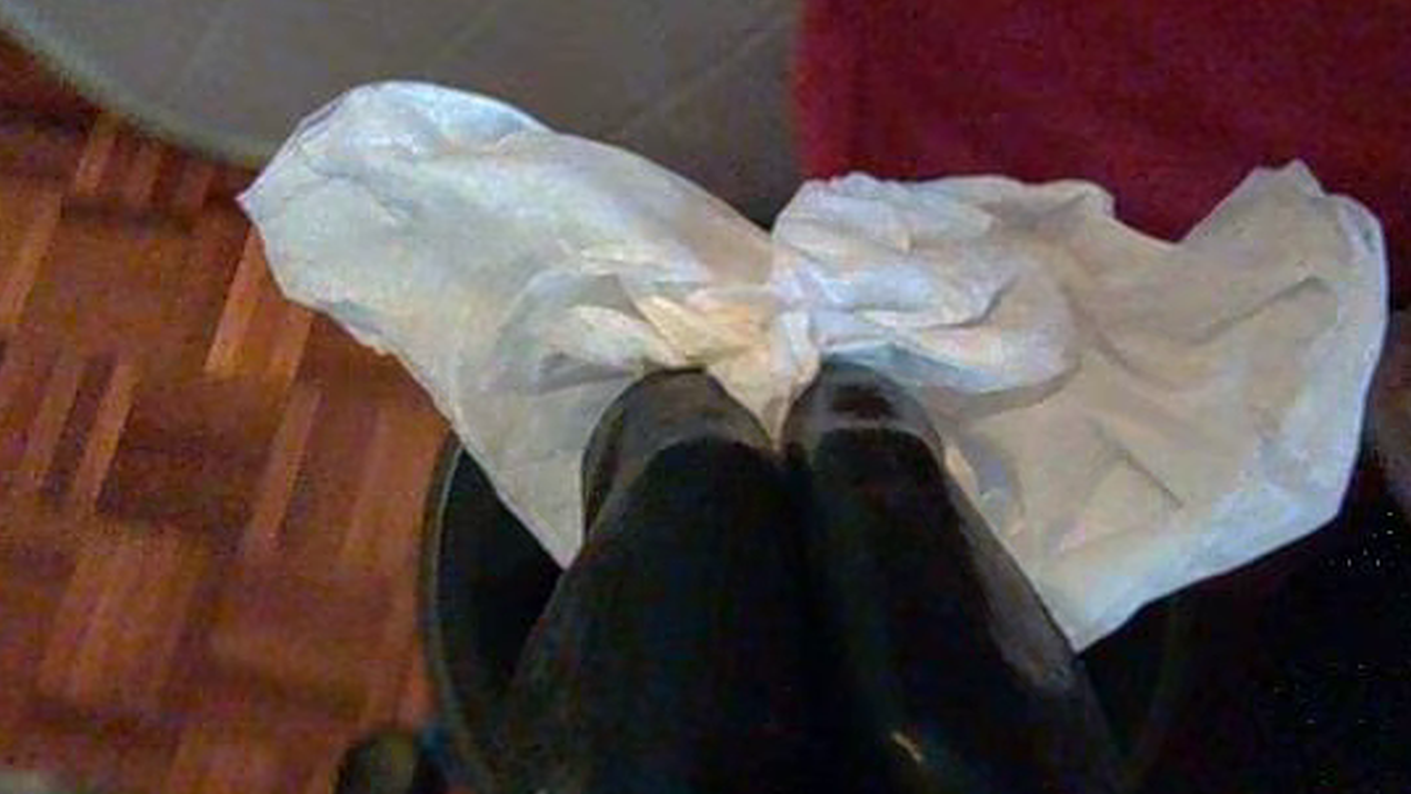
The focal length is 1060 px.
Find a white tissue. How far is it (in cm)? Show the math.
Pixel: (1144, 398)
Edge pixels: (347, 327), (1359, 422)
Size in pixels = sqrt((1359 - 347)^2 + (422 - 327)^2) = 1016 px
Actual size: about 10.5 cm
Distance = focal length * actual size / size in pixels = 1060 * 10.5 / 1016 = 11.0 cm
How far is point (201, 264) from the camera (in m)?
0.778
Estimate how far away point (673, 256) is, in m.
0.102
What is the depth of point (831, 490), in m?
0.068
